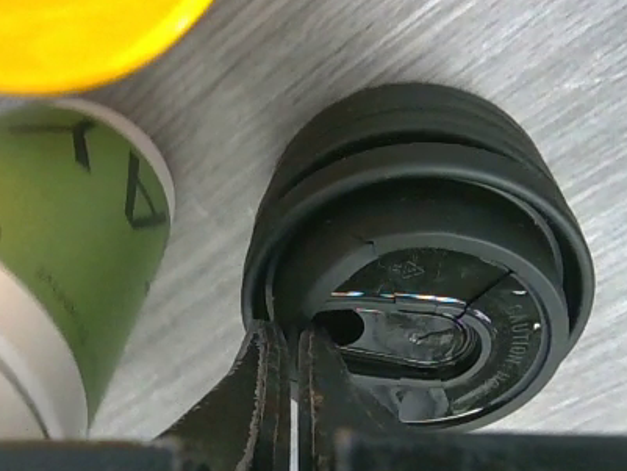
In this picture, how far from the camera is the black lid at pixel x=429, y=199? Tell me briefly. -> Close to 13.2 cm.
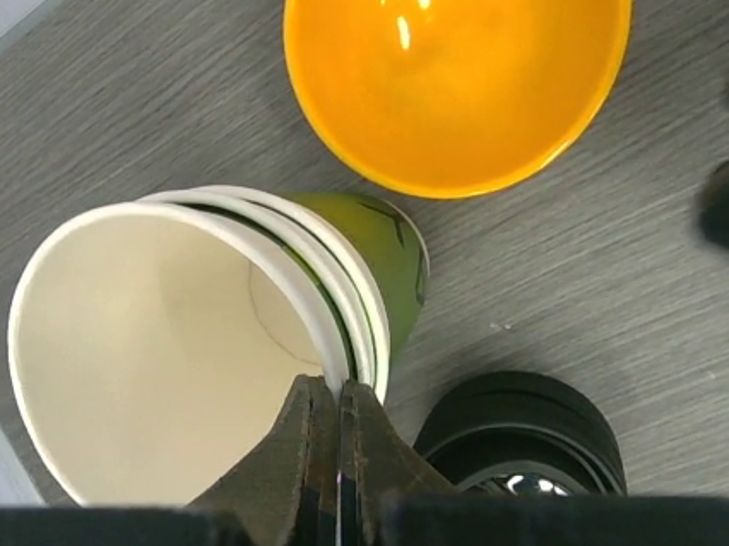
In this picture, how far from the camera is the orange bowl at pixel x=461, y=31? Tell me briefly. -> Close to 25.8 cm.
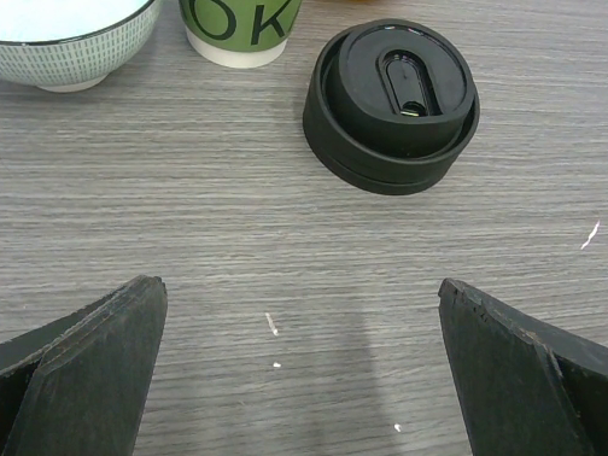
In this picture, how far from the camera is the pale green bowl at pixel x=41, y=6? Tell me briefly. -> Close to 23.4 cm.
